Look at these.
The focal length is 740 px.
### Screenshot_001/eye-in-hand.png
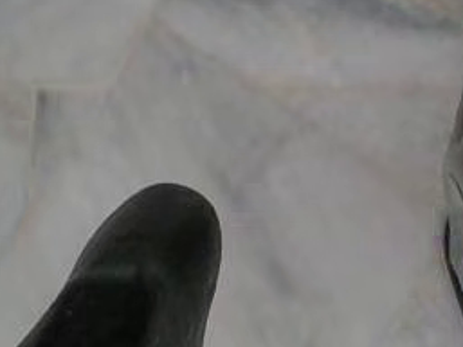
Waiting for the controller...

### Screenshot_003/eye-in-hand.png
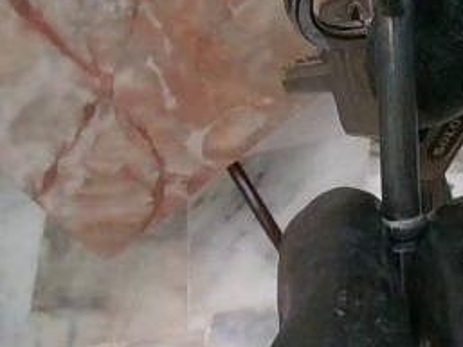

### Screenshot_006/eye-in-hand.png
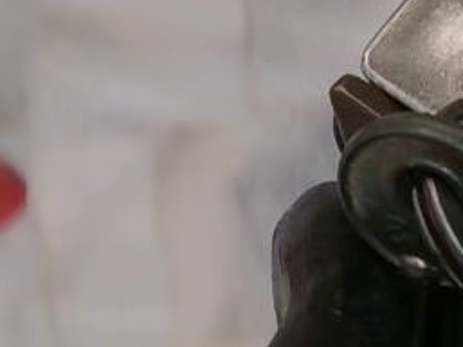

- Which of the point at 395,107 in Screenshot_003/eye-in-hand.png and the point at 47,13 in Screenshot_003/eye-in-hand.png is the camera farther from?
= point at 47,13 in Screenshot_003/eye-in-hand.png
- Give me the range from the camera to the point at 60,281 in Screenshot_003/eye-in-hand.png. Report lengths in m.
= 1.328
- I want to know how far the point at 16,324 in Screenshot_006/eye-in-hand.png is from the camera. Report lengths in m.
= 0.852
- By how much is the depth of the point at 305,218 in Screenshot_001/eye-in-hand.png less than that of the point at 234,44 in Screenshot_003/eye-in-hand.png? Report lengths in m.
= 0.294
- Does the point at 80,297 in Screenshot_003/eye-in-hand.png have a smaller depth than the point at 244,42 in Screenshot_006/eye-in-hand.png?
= No.
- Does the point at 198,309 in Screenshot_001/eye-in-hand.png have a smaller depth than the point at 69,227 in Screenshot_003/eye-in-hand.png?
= Yes.
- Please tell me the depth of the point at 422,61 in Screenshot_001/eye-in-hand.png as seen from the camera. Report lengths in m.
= 0.562
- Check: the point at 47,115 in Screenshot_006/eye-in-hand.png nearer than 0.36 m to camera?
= No.
